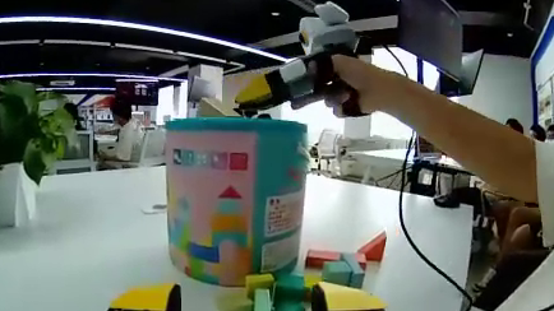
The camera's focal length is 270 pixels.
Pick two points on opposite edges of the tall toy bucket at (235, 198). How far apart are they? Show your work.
Actual size ≈ 17.2 cm
Edge pixels: (167, 201), (304, 201)
Apparent size = 304 − 167 = 137 px
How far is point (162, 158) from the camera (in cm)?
277.7
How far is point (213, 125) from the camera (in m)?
0.284
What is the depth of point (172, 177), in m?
0.329
